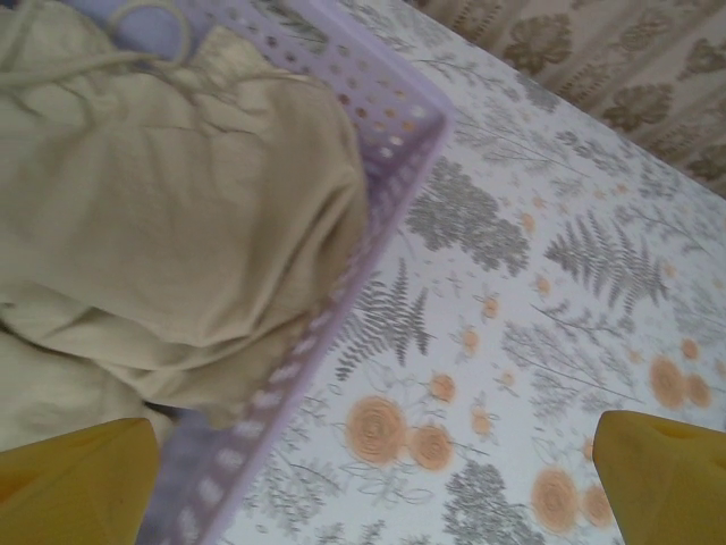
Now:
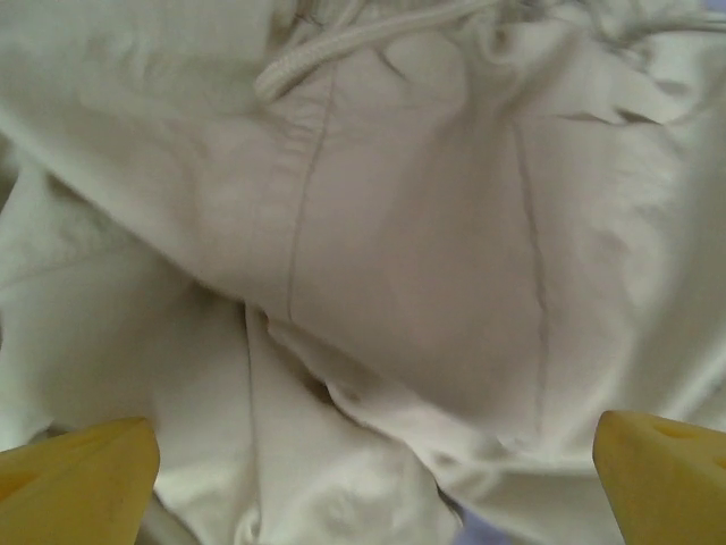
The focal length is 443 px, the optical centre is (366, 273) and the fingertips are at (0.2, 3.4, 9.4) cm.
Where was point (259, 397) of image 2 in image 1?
out of view
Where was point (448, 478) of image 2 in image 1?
[148, 387]
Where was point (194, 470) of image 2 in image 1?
out of view
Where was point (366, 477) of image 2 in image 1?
[66, 390]
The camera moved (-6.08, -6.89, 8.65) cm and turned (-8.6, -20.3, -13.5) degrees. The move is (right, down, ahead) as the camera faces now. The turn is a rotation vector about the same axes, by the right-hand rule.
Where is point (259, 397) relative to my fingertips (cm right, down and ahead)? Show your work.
Match in image 1: out of view, so can't triangulate
Depth by eye ≈ 12.5 cm
Right of the camera = (x - centre x) · depth / focal length = (259 - 366) · 12.5 / 443 = -3.0 cm
Down from the camera = (y - centre y) · depth / focal length = (397 - 273) · 12.5 / 443 = 3.5 cm
From the fingertips = (right, down, depth) - fingertips = (-3.0, 3.5, 12.5) - (0.2, 3.4, 9.4) = (-3.2, 0.1, 3.1) cm
Between the fingers? no
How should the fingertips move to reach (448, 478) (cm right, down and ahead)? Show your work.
Match in image 1: (148, 387)
Lens distortion: small
With the camera's turn undone = (148, 387) rotated by (8.6, 20.3, 13.5) degrees = (311, 280)
Parallax in y = 280 - 478 = -198 px
Pixels from centre = 280 - 273 = 7 px
Depth = (focal length · move down - pixels from centre · move ahead) / parallax = (443 · (-6.89) - 7 · 8.65) / (-198) = (-3052.27 - 60.55) / (-198) = -3112.82 / (-198) = 15.7 cm
Right of the camera = (x - centre x) · depth / focal length = (448 - 366) · 15.7 / 443 = 2.9 cm
Down from the camera = (y - centre y) · depth / focal length = (478 - 273) · 15.7 / 443 = 7.3 cm
From the fingertips = (right, down, depth) - fingertips = (2.9, 7.3, 15.7) - (0.2, 3.4, 9.4) = (2.7, 3.9, 6.3) cm
Between the fingers? no
